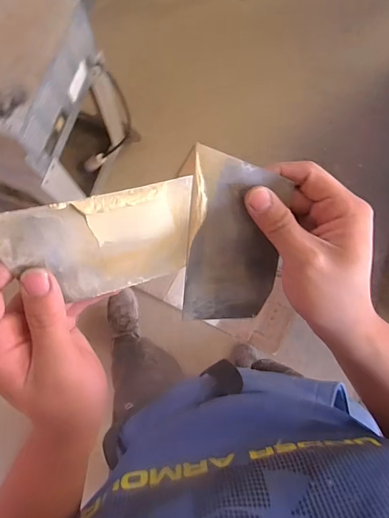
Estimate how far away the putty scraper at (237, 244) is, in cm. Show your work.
Edges: (214, 149), (210, 320)
Actual span ≈ 13.1 cm
Apparent span = √((214 − 210)² + (320 − 149)²) = 171 px
Focal length ≈ 400 px
Distance = focal length × actual span ÷ apparent span = 400 × 13.1 ÷ 171 = 30.6 cm
